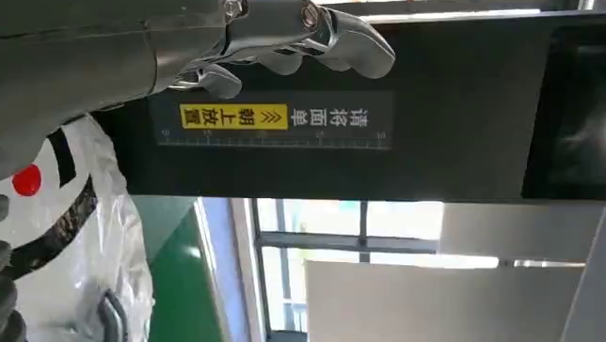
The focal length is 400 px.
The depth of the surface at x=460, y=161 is 32 cm.
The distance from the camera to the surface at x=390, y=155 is 33 cm.
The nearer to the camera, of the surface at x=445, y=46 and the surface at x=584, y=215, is the surface at x=445, y=46.
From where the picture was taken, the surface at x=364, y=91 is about 31 cm away.
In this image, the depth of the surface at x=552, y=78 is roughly 29 cm.
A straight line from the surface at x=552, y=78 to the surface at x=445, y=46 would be 8 cm long.
